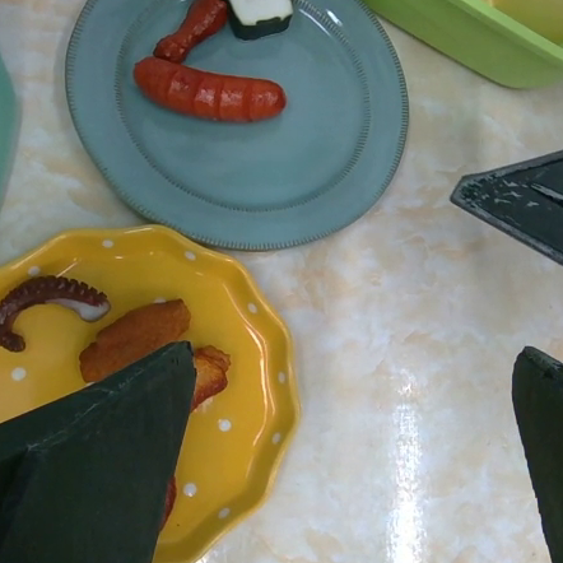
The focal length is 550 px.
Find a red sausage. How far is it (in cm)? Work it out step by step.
Position in the image: (205, 94)
Edges: (134, 79), (283, 109)
Apparent size = √((283 − 134)² + (109 − 79)²) = 152 px
Actual size ≈ 9.2 cm
Distance = focal length × actual size ÷ apparent size = 550 × 9.2 ÷ 152 = 33.3 cm
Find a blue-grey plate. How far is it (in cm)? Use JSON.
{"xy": [257, 186], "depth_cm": 36.0}
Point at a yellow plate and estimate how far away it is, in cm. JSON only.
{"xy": [142, 264], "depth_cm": 33.1}
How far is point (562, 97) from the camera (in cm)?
46.0
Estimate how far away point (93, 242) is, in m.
0.32
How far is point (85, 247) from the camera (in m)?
0.32
